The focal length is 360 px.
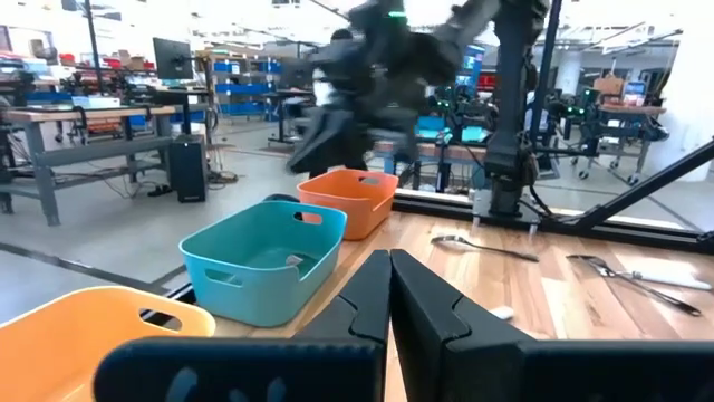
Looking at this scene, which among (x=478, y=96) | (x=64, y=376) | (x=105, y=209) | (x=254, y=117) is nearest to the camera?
(x=64, y=376)

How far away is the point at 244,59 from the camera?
5.307m

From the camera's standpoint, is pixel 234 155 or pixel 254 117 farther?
pixel 254 117

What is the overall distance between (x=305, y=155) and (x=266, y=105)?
5.934 m

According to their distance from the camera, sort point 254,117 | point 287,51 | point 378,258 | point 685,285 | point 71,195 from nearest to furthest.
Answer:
point 378,258 < point 685,285 < point 71,195 < point 287,51 < point 254,117

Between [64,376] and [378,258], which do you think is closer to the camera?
[378,258]

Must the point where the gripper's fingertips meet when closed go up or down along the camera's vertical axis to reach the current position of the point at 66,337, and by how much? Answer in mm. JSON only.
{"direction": "down", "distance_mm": 89}

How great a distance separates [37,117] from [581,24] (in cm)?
561.2

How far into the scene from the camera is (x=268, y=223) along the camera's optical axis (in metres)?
0.554

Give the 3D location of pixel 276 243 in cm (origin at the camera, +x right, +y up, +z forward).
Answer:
(-12.9, -6.2, 56.2)

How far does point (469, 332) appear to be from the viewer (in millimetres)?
60

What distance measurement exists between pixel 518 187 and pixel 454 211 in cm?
13.2

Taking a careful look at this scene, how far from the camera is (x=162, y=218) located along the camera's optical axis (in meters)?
3.033

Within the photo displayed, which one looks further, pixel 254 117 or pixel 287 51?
pixel 254 117

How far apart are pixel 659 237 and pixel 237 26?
548.0 cm

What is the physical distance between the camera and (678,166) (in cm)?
60.4

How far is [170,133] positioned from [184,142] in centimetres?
67.1

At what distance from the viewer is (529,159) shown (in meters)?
0.672

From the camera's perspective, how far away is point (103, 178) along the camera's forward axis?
3.398 metres

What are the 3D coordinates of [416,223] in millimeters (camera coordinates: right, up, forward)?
(113, -39, 714)

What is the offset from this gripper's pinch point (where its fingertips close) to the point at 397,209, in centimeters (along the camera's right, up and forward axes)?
(7.4, 0.8, 68.1)

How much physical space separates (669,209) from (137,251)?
4.368 meters

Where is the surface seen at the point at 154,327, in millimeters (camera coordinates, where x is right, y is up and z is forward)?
(-167, -101, 292)

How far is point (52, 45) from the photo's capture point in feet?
12.661

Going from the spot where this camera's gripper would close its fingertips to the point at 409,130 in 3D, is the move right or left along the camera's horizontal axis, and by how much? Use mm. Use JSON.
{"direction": "right", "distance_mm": 38}

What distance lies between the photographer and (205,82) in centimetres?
480.1

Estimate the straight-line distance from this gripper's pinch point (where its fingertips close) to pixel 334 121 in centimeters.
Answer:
28.7
